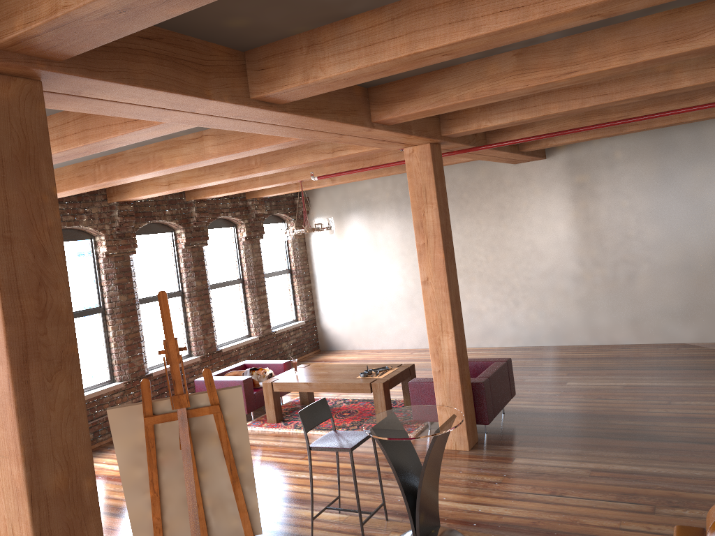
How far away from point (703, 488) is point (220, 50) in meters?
4.71

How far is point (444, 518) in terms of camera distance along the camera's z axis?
4816 millimetres

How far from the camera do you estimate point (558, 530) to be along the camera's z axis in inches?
174

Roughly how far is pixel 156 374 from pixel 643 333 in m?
7.37

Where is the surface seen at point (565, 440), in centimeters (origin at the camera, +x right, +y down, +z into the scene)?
(205, 198, 609)

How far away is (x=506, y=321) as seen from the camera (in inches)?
419

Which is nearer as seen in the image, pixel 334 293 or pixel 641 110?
pixel 641 110

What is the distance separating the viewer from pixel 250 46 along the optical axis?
3388mm

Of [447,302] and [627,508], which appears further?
[447,302]

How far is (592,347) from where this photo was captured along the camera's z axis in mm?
9832

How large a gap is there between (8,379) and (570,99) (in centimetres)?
479

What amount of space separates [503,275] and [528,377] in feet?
8.03

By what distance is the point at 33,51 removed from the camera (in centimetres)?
228

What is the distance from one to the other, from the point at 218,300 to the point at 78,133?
6.47 metres

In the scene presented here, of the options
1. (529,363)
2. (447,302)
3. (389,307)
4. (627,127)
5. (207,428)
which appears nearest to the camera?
(207,428)

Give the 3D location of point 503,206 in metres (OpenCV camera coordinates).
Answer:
(2.48, -0.56, 10.52)

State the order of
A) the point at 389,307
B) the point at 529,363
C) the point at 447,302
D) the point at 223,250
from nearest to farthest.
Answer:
the point at 447,302, the point at 529,363, the point at 223,250, the point at 389,307

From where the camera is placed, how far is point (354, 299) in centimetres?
1208

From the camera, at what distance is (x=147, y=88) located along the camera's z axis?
112 inches

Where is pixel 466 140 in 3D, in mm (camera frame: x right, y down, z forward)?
(1182, -1069, 6688)

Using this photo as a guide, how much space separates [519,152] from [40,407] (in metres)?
7.37

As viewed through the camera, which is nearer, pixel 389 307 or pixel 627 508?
pixel 627 508

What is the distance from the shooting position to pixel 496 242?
34.8ft
